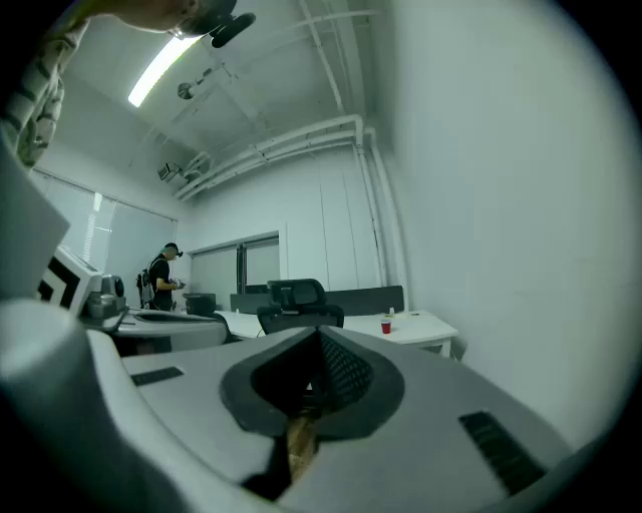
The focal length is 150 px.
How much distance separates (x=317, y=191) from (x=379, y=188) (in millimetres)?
753

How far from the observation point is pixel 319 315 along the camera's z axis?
2.513ft

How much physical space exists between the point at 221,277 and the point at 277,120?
2695 millimetres

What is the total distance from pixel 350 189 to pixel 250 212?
146.5 centimetres

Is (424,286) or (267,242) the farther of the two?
(267,242)

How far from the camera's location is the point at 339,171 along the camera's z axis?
1783 millimetres

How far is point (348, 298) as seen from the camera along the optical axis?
140.8 centimetres

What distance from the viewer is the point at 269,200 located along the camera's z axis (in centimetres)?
203.4

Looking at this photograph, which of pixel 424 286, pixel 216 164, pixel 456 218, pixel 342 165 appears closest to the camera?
pixel 456 218

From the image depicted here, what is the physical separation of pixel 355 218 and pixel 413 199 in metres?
0.66

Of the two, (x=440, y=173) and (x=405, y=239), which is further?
(x=405, y=239)

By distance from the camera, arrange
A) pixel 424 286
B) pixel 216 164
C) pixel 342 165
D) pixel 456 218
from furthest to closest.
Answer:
pixel 216 164 > pixel 342 165 > pixel 424 286 > pixel 456 218

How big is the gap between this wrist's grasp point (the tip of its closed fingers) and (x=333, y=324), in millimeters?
734

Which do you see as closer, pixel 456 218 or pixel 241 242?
pixel 456 218

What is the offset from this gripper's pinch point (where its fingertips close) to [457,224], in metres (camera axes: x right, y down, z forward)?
(0.875, -0.240, 0.640)

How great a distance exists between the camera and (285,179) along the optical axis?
2.01 metres

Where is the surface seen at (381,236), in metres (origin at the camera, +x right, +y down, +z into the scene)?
(0.646, -0.184, 1.497)

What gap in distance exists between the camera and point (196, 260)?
2.61 m

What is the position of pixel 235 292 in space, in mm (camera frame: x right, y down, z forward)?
(-1310, 585, 2169)

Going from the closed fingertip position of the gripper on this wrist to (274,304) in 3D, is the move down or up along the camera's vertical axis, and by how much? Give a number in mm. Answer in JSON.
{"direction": "down", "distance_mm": 234}

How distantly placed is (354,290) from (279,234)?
3.695ft

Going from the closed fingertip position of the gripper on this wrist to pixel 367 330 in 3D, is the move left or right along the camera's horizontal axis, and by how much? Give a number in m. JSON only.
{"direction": "right", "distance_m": 0.345}

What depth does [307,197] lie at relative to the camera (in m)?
1.86

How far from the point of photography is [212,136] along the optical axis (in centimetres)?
188.5

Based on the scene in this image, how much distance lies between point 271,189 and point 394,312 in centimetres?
217.5

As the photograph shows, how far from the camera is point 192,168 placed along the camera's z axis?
206.3 centimetres

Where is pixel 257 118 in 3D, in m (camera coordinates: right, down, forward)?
(-0.941, -2.079, 1.761)
